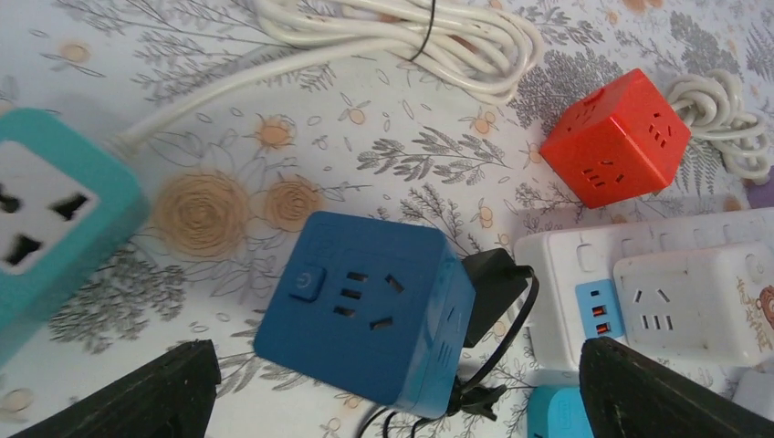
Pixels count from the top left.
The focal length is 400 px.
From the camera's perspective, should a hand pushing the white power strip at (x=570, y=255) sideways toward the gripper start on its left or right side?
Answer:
right
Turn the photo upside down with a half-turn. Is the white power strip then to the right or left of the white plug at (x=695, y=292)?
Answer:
right
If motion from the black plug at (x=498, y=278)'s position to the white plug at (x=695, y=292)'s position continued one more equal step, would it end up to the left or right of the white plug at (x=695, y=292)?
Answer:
right
